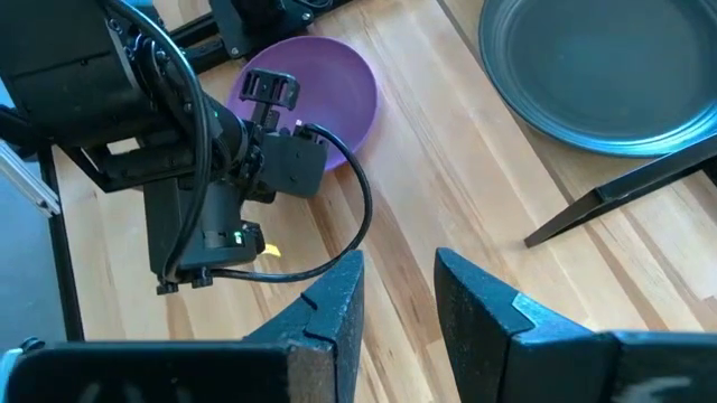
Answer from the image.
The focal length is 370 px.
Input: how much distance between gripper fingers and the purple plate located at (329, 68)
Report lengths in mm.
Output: About 419 mm from the purple plate located at (329, 68).
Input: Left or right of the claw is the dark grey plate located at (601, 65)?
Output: Right, that's it.
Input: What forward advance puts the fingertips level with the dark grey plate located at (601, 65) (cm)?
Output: Roughly 26.6 cm ahead of the tips.
